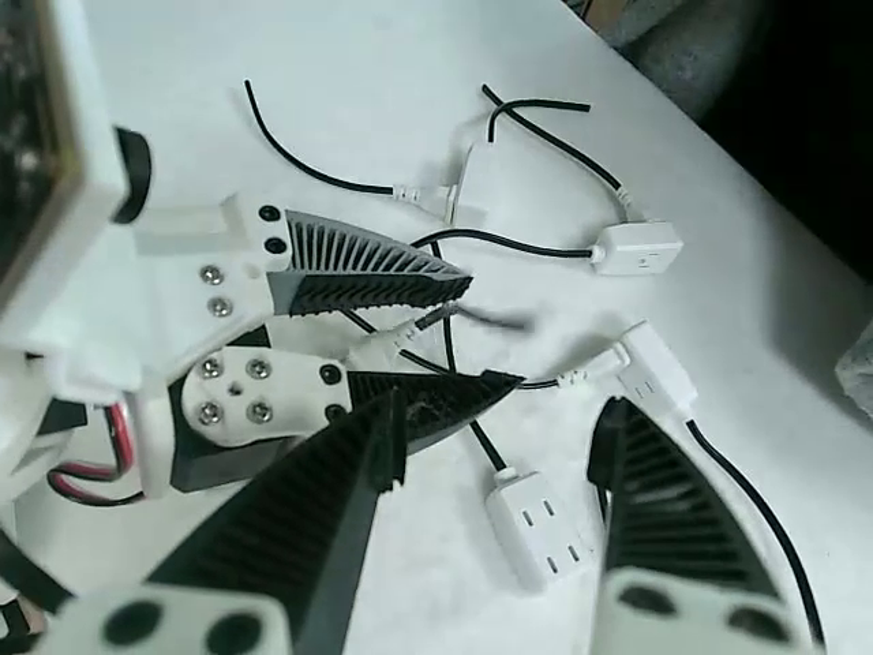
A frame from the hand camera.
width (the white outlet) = 34 mm
